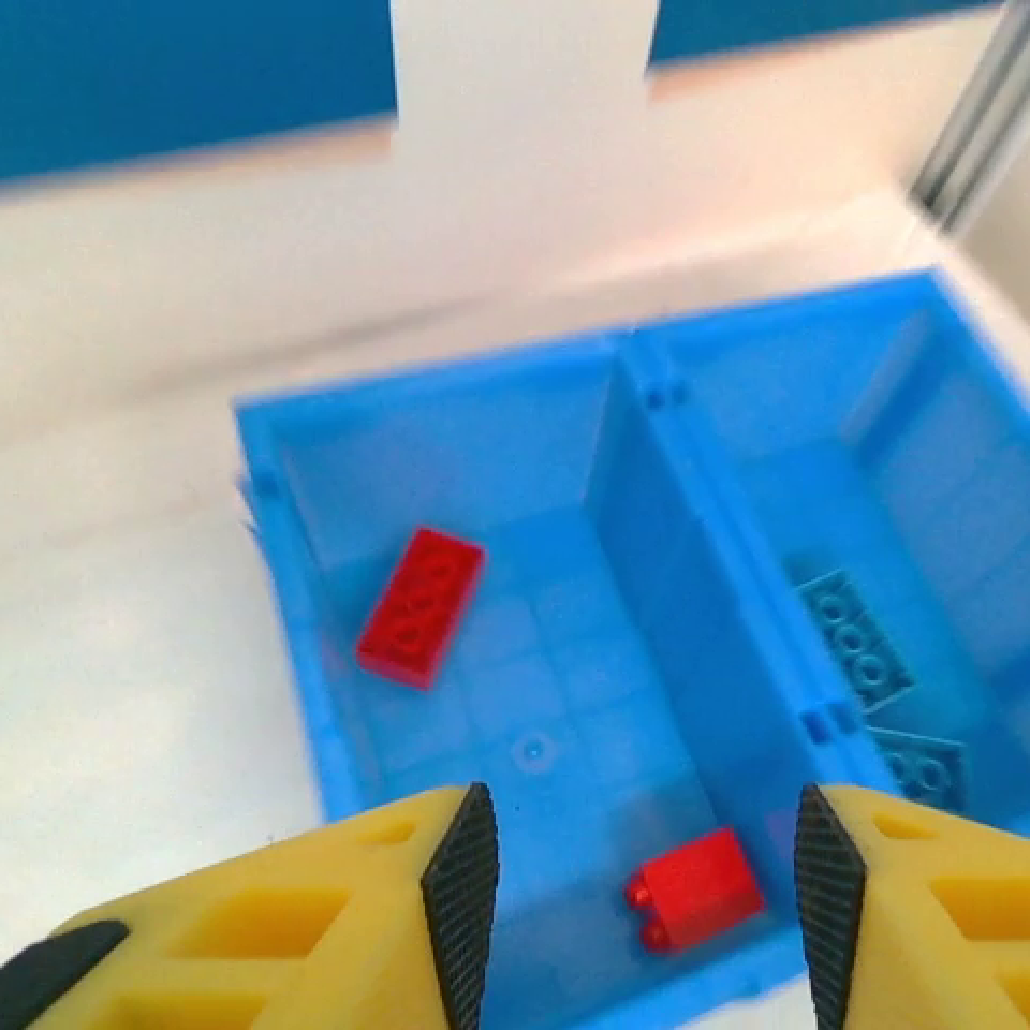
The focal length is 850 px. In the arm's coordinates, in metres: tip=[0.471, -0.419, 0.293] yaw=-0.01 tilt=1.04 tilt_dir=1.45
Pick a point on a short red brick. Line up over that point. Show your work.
Short red brick: pixel (694, 891)
Going straight down, the gripper lands at: (519, 994)
Error right in the picture ≈ 0.060 m
Error up in the picture ≈ 0.032 m
Picture right, in the arm's axes = (cos(yaw), sin(yaw)) = (cos(-0.01), sin(-0.01)) = (1.000, -0.010)
Picture up, in the arm's axes = (-sin(yaw), cos(yaw)) = (0.010, 1.000)
Move = error right · picture right + error up · picture up = 0.060 · (1.000, -0.010) + 0.032 · (0.010, 1.000) = (0.060, 0.031) m
New position = tip + move = (0.471, -0.419) + (0.060, 0.031) = (0.531, -0.388) m
Length of the move = √(0.060² + 0.031²) = 0.068 m
Already lined up (within 0.02 m)? 0.068 ≥ 0.02, so no
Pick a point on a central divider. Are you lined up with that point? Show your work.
Central divider: pixel (634, 483)
Going straight down, the gripper lands at: (519, 994)
Error right in the picture ≈ 0.031 m
Error up in the picture ≈ 0.179 m
Picture right, in the arm's axes = (cos(yaw), sin(yaw)) = (cos(-0.01), sin(-0.01)) = (1.000, -0.010)
Picture up, in the arm's axes = (-sin(yaw), cos(yaw)) = (0.010, 1.000)
Move = error right · picture right + error up · picture up = 0.031 · (1.000, -0.010) + 0.179 · (0.010, 1.000) = (0.033, 0.179) m
New position = tip + move = (0.471, -0.419) + (0.033, 0.179) = (0.504, -0.240) m
Length of the move = √(0.033² + 0.179²) = 0.182 m
Lined up (within 0.02 m)? 0.182 ≥ 0.02, so no
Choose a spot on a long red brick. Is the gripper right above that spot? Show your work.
Long red brick: pixel (419, 606)
Going straight down, the gripper lands at: (519, 994)
Error right in the picture ≈ -0.052 m
Error up in the picture ≈ 0.143 m
Picture right, in the arm's axes = (cos(yaw), sin(yaw)) = (cos(-0.01), sin(-0.01)) = (1.000, -0.010)
Picture up, in the arm's axes = (-sin(yaw), cos(yaw)) = (0.010, 1.000)
Move = error right · picture right + error up · picture up = -0.052 · (1.000, -0.010) + 0.143 · (0.010, 1.000) = (-0.051, 0.144) m
New position = tip + move = (0.471, -0.419) + (-0.051, 0.144) = (0.420, -0.275) m
Length of the move = √((-0.051)² + 0.144²) = 0.153 m
Lined up (within 0.02 m)? 0.153 ≥ 0.02, so no
